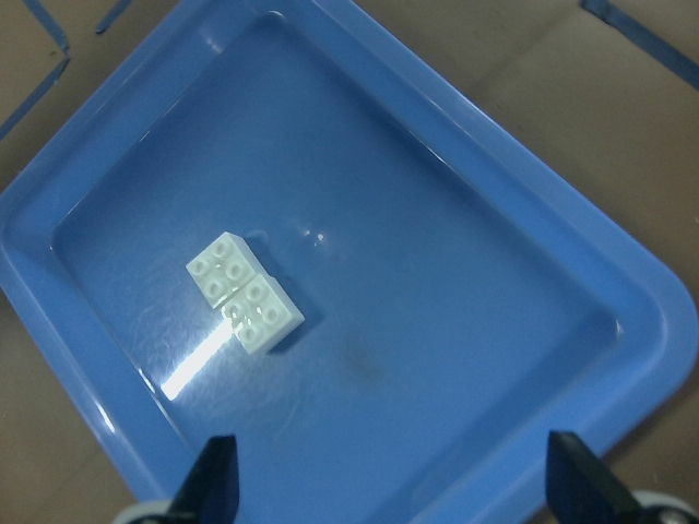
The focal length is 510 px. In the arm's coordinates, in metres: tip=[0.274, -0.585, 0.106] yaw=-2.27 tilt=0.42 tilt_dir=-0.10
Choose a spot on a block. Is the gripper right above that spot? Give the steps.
Block: pixel (263, 313)
Where the gripper would land: (426, 419)
Error right in the picture ≈ -0.080 m
Error up in the picture ≈ 0.055 m
Picture right, in the arm's axes = (cos(yaw), sin(yaw)) = (cos(-2.27), sin(-2.27)) = (-0.644, -0.765)
Picture up, in the arm's axes = (-sin(yaw), cos(yaw)) = (0.765, -0.644)
Move = error right · picture right + error up · picture up = -0.080 · (-0.644, -0.765) + 0.055 · (0.765, -0.644) = (0.094, 0.026) m
New position = tip + move = (0.274, -0.585) + (0.094, 0.026) = (0.368, -0.559) m
Length of the move = √(0.094² + 0.026²) = 0.098 m
Lined up (within 0.02 m)? 0.098 ≥ 0.02, so no
